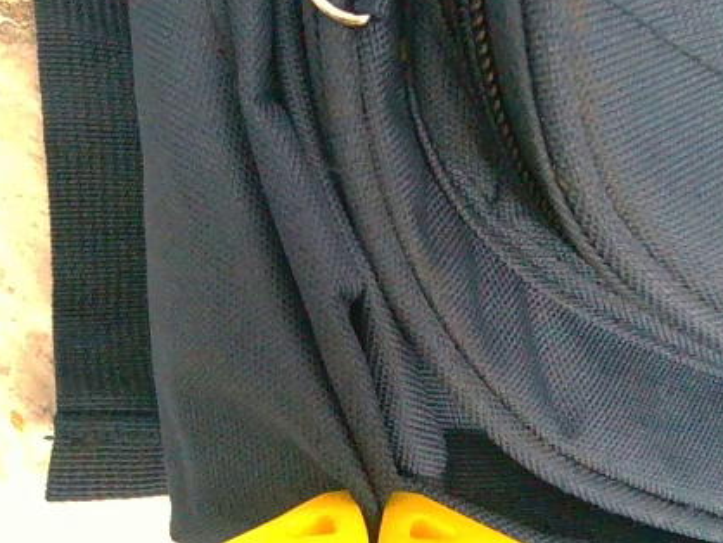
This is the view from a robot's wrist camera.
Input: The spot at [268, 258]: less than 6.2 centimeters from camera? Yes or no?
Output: no
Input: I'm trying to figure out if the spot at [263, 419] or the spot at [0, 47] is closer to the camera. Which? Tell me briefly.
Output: Should be the spot at [263, 419].
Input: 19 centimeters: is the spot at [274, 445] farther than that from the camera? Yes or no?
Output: no
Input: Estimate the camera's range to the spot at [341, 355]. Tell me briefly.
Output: Roughly 9.6 centimeters.
